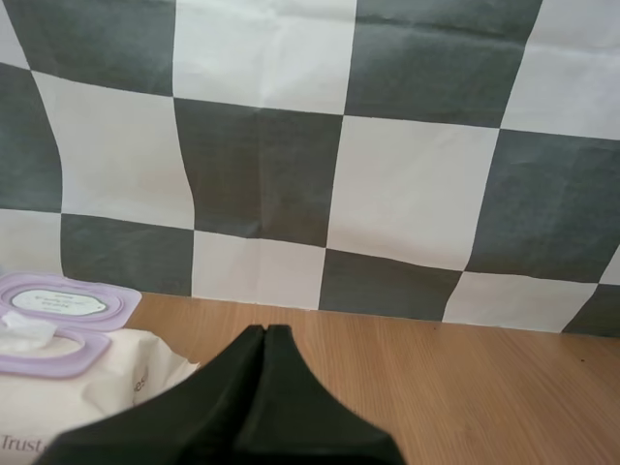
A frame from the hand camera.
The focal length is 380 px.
Input: which one closer to camera, the surface at (487, 59) or the surface at (240, 214)? Reply in plain English.
Output: The surface at (487, 59) is nearer the lens.
Input: which one closer to camera, the surface at (72, 372) or the surface at (494, 394)? Reply in plain English.
Output: The surface at (72, 372) is nearer the lens.
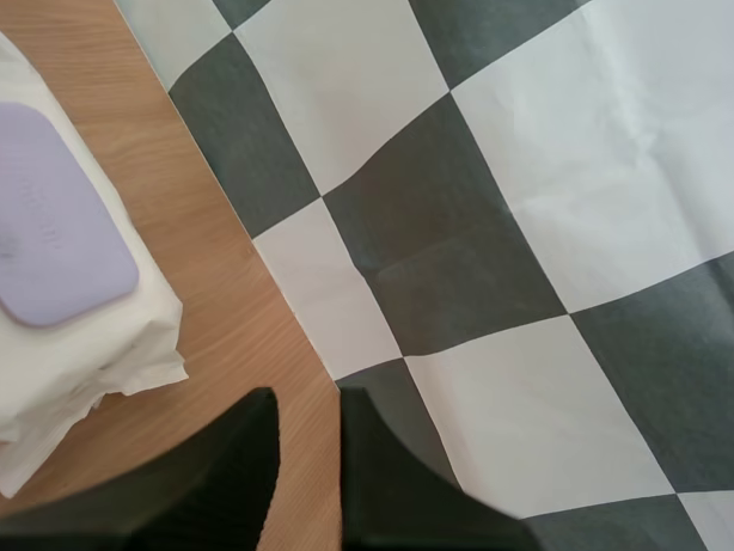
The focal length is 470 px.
Input: which one closer to camera, the surface at (197, 250) or the surface at (12, 472)? Reply in plain English.
Output: The surface at (12, 472) is nearer the lens.
Input: which one closer to camera, the surface at (545, 171) or the surface at (85, 46)? Reply in plain English.
Output: The surface at (545, 171) is nearer the lens.
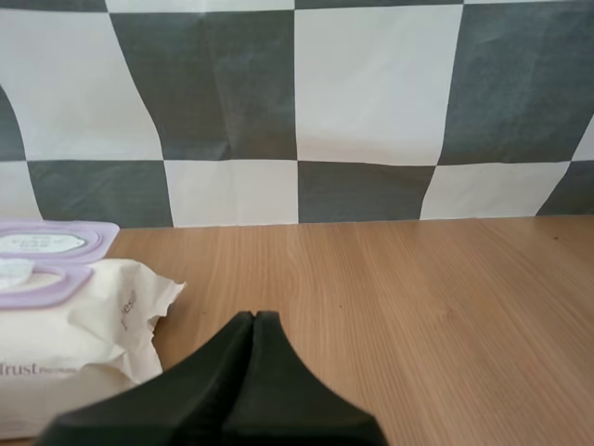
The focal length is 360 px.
Input: which one closer to camera, the surface at (433, 43) or the surface at (137, 143)? Reply in plain English.
Output: The surface at (433, 43) is nearer the lens.
Input: which one closer to camera, the surface at (480, 18) or the surface at (222, 191)? Reply in plain English.
Output: The surface at (480, 18) is nearer the lens.
